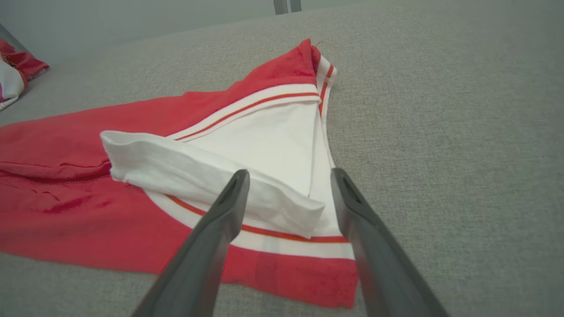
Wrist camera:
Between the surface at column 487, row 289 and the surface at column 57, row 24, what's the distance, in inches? 45.9 in
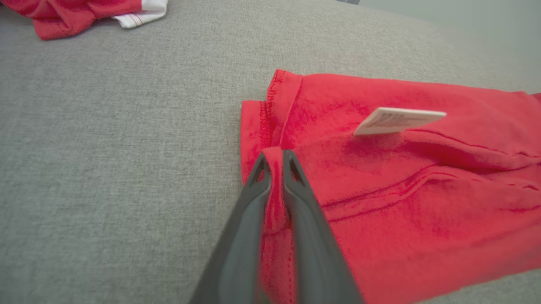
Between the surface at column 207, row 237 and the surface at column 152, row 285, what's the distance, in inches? 1.2 in
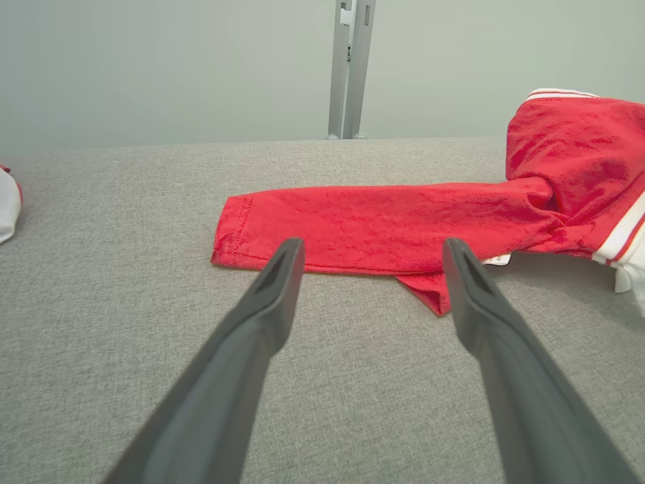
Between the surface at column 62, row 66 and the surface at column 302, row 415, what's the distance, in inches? 27.5 in
